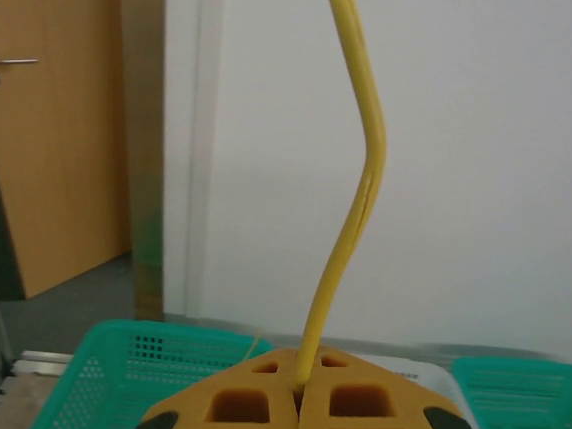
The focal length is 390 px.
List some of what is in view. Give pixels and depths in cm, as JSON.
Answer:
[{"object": "door", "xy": [48, 133], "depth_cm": 145.8}]

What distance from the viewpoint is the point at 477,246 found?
22.80 inches

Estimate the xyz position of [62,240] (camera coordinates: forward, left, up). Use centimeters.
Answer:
(167.3, 95.6, -11.2)

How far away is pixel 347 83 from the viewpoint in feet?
1.543

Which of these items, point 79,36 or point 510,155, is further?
point 79,36

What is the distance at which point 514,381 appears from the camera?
624 mm

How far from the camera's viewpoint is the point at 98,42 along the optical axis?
1496 mm

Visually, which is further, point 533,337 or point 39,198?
point 39,198

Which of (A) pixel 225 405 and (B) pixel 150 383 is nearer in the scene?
(A) pixel 225 405

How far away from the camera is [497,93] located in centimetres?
46.7

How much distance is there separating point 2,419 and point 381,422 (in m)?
0.690

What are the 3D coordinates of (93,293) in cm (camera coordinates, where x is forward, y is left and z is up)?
(173.4, 85.5, -35.1)

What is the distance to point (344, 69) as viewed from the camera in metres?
0.463

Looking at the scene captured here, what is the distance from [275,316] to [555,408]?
506mm

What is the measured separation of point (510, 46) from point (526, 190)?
0.652ft

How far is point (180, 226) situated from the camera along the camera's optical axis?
577 mm

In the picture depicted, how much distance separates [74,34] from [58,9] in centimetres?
9.0

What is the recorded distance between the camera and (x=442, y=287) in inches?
24.42
